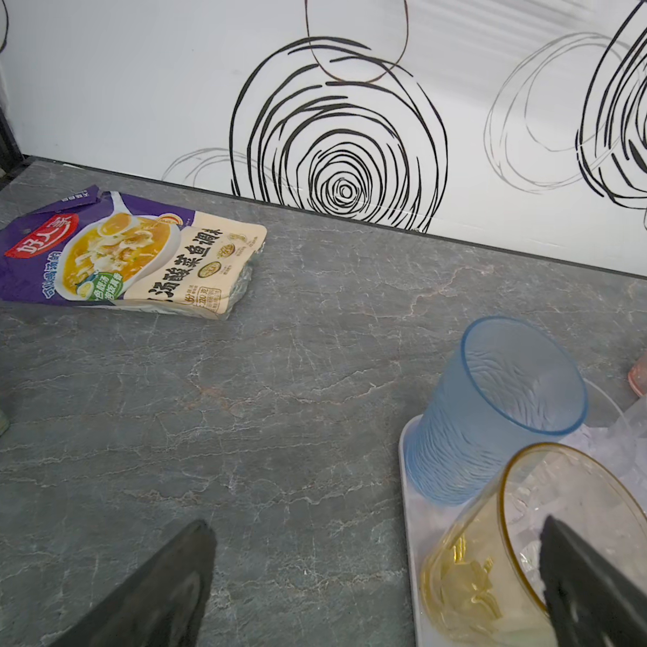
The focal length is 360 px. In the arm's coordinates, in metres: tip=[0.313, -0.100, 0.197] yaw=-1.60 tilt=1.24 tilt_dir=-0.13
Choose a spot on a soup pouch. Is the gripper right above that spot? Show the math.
Soup pouch: at (117, 250)
Going straight down, the gripper lands at: (297, 625)
Error right in the image ~ -0.220 m
Error up in the image ~ 0.269 m
Image right, in the arm's axes = (cos(yaw), sin(yaw)) = (cos(-1.60), sin(-1.60)) = (-0.029, -1.000)
Image up, in the arm's axes = (-sin(yaw), cos(yaw)) = (1.000, -0.029)
Move = error right * image right + error up * image up = -0.220 * (-0.029, -1.000) + 0.269 * (1.000, -0.029) = (0.275, 0.212) m
New position = tip + move = (0.313, -0.100) + (0.275, 0.212) = (0.588, 0.112) m
Distance to move = sqrt(0.275**2 + 0.212**2) = 0.347 m
Lined up (within 0.02 m)? 0.347 >= 0.02, so no
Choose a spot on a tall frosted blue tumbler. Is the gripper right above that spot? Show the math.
Tall frosted blue tumbler: at (469, 421)
Going straight down, the gripper lands at: (297, 625)
Error right in the image ~ 0.076 m
Error up in the image ~ 0.080 m
Image right, in the arm's axes = (cos(yaw), sin(yaw)) = (cos(-1.60), sin(-1.60)) = (-0.029, -1.000)
Image up, in the arm's axes = (-sin(yaw), cos(yaw)) = (1.000, -0.029)
Move = error right * image right + error up * image up = 0.076 * (-0.029, -1.000) + 0.080 * (1.000, -0.029) = (0.078, -0.078) m
New position = tip + move = (0.313, -0.100) + (0.078, -0.078) = (0.391, -0.178) m
Distance to move = sqrt(0.078**2 + (-0.078)**2) = 0.110 m
Lined up (within 0.02 m)? 0.110 >= 0.02, so no
